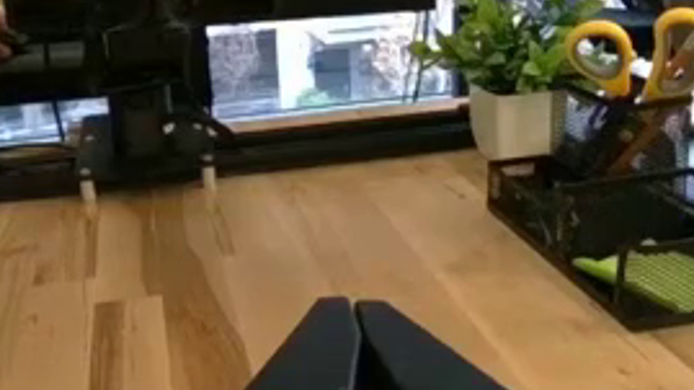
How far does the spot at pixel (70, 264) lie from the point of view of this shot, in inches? 23.2
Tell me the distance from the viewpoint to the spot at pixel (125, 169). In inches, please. 28.6
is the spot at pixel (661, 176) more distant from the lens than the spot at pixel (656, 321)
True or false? True
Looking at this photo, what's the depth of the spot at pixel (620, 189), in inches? 22.4
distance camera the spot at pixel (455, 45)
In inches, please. 28.4
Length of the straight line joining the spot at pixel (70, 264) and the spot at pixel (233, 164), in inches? 8.3
